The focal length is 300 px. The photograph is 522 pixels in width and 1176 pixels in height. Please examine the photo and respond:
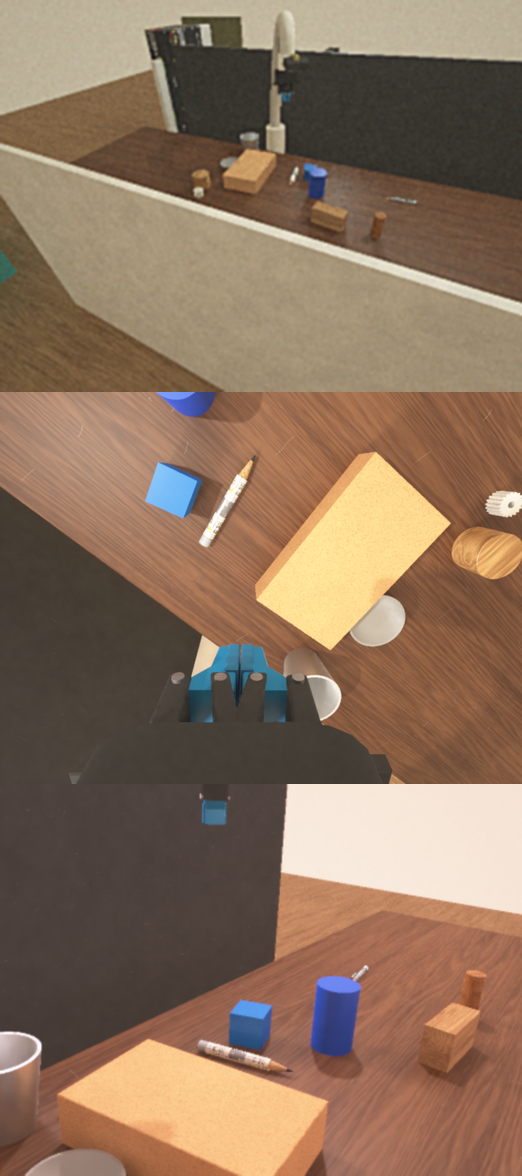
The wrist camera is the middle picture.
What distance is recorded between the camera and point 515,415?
35.9 cm

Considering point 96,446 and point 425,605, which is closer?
point 96,446

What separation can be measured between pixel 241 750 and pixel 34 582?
892mm

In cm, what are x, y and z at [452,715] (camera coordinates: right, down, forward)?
(33.2, 22.2, 52.5)

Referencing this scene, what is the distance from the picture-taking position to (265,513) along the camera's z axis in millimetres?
387

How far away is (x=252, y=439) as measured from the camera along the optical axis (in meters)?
0.355

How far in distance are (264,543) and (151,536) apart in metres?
0.145

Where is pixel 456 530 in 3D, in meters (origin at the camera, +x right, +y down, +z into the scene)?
(0.262, -0.077, 0.406)

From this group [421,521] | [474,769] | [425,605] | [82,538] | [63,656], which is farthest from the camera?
[63,656]

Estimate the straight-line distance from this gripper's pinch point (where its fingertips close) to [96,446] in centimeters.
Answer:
34.3

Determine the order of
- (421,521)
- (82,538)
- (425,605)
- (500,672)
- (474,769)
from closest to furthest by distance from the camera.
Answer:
(421,521) < (82,538) < (425,605) < (500,672) < (474,769)

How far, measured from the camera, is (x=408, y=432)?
36.0 cm

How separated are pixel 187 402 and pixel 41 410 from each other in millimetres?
185

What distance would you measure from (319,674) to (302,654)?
0.061 meters

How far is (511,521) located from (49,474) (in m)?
0.588

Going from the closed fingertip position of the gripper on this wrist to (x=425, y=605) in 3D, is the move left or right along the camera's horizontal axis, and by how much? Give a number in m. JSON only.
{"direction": "right", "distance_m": 0.250}

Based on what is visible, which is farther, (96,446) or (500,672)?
(500,672)

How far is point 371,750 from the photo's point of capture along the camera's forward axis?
54.6cm

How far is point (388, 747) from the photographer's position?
54.4cm

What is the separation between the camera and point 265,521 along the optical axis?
390 millimetres

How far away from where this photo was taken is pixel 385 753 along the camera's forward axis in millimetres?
550

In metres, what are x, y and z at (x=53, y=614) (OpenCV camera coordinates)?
(-0.497, 0.063, 0.726)

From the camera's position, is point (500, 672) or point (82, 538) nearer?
point (82, 538)

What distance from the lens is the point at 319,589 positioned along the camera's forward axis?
1.211ft

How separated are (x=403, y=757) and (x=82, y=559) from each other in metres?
1.012

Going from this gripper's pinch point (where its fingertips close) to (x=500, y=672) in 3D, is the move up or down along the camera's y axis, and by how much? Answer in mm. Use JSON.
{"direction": "down", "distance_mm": 104}

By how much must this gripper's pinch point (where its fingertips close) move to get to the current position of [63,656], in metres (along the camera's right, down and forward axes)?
(-0.422, 0.115, 0.525)
